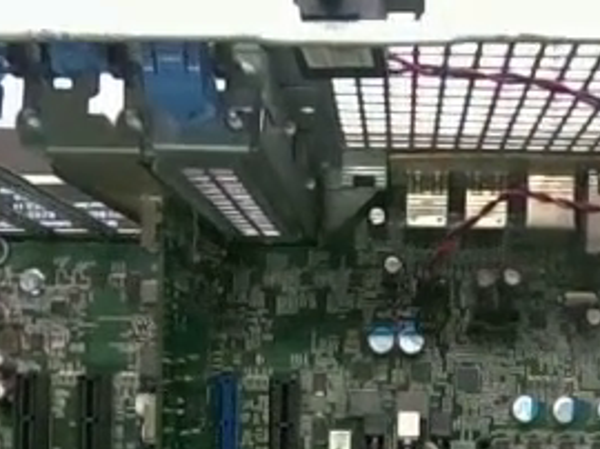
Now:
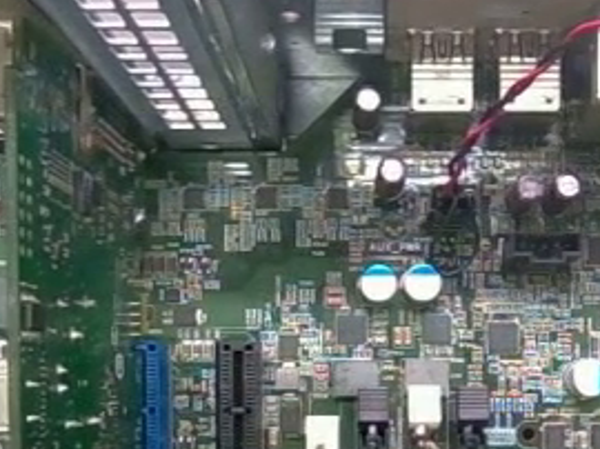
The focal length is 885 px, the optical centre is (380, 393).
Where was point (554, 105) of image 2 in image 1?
[502, 224]
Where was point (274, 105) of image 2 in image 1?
[313, 219]
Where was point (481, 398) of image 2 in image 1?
[446, 422]
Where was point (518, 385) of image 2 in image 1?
[477, 412]
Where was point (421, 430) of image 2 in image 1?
[407, 441]
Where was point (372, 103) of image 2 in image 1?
[379, 218]
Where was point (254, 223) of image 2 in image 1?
[298, 295]
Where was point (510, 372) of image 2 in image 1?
[471, 403]
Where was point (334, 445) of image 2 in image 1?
out of view
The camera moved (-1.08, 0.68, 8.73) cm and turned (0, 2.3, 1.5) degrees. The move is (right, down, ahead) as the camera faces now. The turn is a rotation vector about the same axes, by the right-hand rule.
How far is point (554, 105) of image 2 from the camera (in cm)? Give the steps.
Same point in image 1: (502, 224)
Lens distortion: small
Corrected for the turn = (502, 224) rotated by (0, -2.3, -1.5) degrees = (462, 222)
Shift in y = 222 - 105 = 117 px
Pixels from centre = 222 - 393 = -171 px
Depth = (focal length * move down - pixels from centre * move ahead) / shift = (885 * 0.68 - (-171) * 8.73) / 117 = (601.8 - (-1492.83)) / 117 = 2094.63 / 117 = 17.9 cm
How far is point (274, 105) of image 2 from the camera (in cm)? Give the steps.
Same point in image 1: (313, 219)
Lens distortion: small
Corrected for the turn = (313, 219) rotated by (0, -2.3, -1.5) degrees = (273, 221)
Shift in y = 221 - 105 = 116 px
Pixels from centre = 221 - 393 = -172 px
Depth = (focal length * move down - pixels from centre * move ahead) / shift = (885 * 0.68 - (-172) * 8.73) / 116 = (601.8 - (-1501.56)) / 116 = 2103.36 / 116 = 18.1 cm
